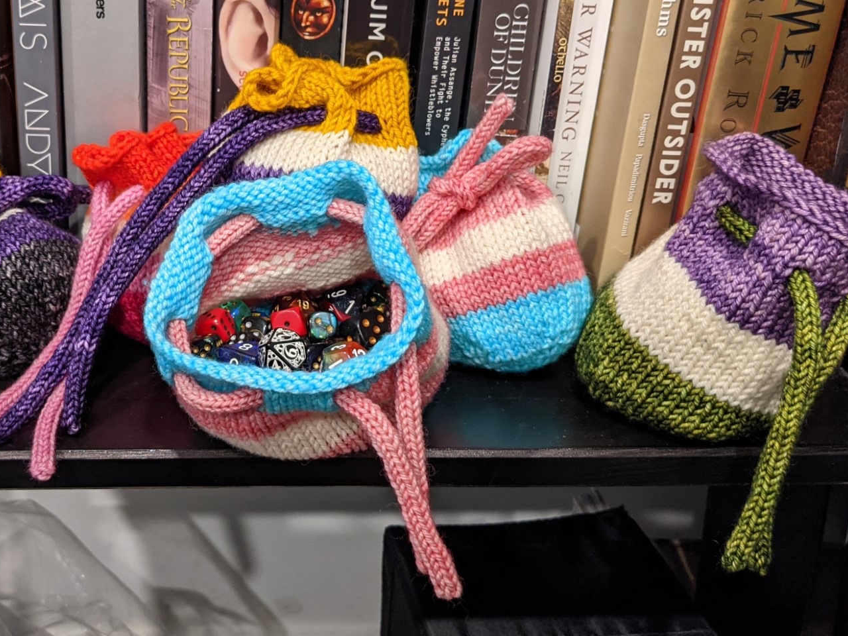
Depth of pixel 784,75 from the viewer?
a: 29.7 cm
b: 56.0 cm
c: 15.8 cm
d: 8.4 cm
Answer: b
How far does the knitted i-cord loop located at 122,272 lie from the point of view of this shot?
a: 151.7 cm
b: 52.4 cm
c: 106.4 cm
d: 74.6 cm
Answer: b
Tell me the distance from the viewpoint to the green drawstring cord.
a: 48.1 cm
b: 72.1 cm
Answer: a
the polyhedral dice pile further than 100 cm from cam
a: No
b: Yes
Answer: a
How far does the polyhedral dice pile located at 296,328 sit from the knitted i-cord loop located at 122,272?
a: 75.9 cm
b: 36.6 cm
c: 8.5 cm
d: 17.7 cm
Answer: c
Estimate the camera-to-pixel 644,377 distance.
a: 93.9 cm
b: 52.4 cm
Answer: b
